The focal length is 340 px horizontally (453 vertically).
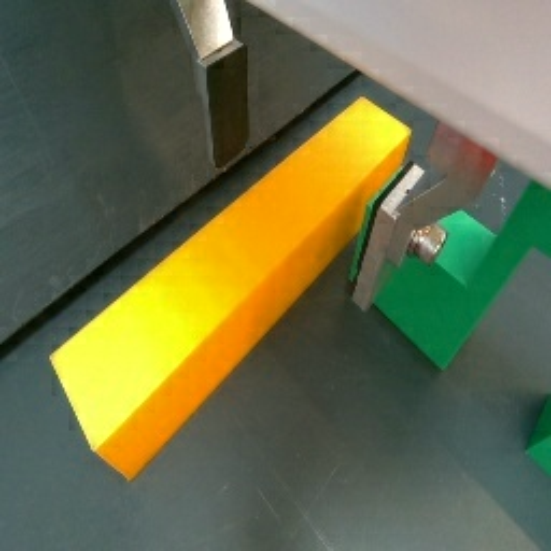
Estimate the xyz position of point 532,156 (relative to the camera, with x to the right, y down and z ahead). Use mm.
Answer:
(44, -15, 55)

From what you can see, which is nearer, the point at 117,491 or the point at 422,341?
the point at 117,491

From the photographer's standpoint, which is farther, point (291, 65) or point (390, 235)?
point (291, 65)

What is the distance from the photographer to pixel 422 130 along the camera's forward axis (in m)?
0.256

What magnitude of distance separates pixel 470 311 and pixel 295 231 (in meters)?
0.078

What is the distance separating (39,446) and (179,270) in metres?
0.087

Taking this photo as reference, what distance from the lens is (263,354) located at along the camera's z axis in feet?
0.560

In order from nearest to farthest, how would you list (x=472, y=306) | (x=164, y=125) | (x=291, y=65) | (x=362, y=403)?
(x=472, y=306) → (x=362, y=403) → (x=164, y=125) → (x=291, y=65)

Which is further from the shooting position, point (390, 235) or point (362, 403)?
point (362, 403)

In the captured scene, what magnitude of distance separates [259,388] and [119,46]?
158 millimetres

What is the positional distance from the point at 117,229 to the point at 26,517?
0.354 ft

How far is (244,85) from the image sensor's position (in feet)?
0.453

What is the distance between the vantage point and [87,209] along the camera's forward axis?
0.590 ft

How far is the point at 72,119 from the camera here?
0.573 feet

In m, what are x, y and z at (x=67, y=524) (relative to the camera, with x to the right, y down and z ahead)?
(-0.082, 0.075, 0.136)

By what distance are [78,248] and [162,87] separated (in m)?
0.085

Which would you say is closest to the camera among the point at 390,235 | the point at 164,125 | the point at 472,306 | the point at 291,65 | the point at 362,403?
the point at 390,235

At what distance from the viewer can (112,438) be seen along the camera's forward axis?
0.385 ft

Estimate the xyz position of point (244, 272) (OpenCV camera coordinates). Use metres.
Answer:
(-0.011, -0.002, 0.148)

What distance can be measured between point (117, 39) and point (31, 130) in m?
0.058

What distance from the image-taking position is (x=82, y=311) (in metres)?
0.181

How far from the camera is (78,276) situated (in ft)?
0.586

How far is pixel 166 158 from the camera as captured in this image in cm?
20.1
